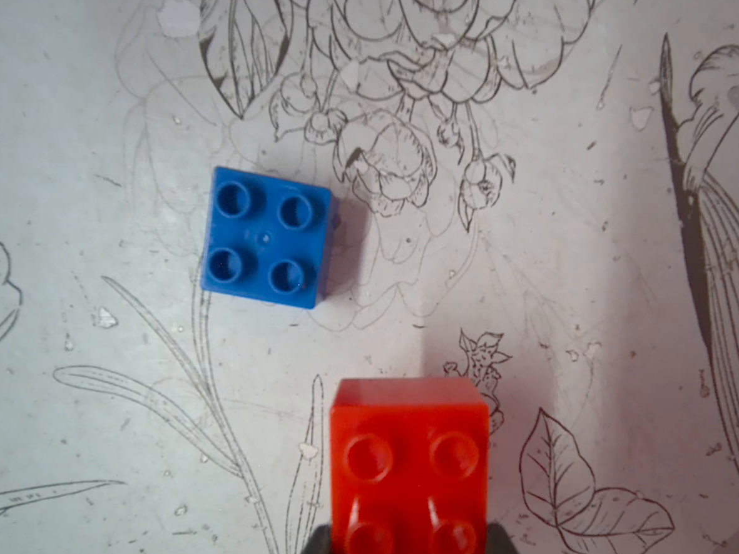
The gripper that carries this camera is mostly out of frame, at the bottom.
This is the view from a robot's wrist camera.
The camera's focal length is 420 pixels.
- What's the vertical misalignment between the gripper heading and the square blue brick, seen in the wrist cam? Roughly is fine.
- In the end effector frame, the vertical misalignment between the approach axis and the square blue brick is 0.06m up.
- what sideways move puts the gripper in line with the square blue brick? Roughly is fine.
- The left/right gap between the gripper fingers and the square blue brick measures 0.04m to the left.
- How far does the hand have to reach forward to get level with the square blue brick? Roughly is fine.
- Moving straight along its axis, the tool tip reaches the level of the square blue brick after 0.05m.
